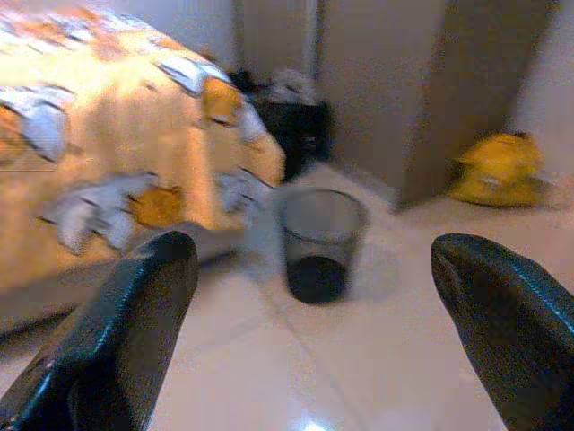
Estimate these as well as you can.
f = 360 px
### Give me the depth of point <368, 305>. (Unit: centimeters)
Maybe 96.8 centimeters.

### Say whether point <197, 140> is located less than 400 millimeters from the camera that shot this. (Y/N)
N

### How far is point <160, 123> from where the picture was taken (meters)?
Close to 0.694 meters.

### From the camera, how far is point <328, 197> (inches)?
37.3 inches from the camera.

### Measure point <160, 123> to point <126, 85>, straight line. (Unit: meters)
Close to 0.143 meters.

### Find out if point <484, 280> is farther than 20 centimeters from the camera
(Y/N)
N

